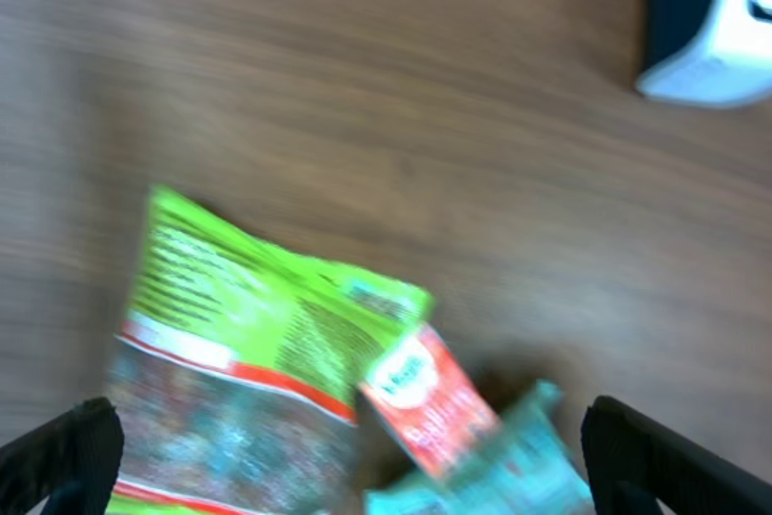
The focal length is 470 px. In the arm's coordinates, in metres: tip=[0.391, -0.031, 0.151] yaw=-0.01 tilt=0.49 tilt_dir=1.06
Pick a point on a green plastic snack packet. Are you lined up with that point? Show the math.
Green plastic snack packet: at (259, 328)
Where the gripper would land: (284, 323)
Error right in the picture ≈ -0.012 m
Error up in the picture ≈ -0.002 m
Picture right, in the arm's axes = (cos(yaw), sin(yaw)) = (cos(-0.01), sin(-0.01)) = (1.000, -0.010)
Picture up, in the arm's axes = (-sin(yaw), cos(yaw)) = (0.010, 1.000)
Move = error right * picture right + error up * picture up = -0.012 * (1.000, -0.010) + (-0.002) * (0.010, 1.000) = (-0.012, -0.002) m
New position = tip + move = (0.391, -0.031) + (-0.012, -0.002) = (0.379, -0.033) m
Distance to move = sqrt((-0.012)^2 + (-0.002)^2) = 0.012 m
Lined up (within 0.02 m)? 0.012 < 0.02, so yes
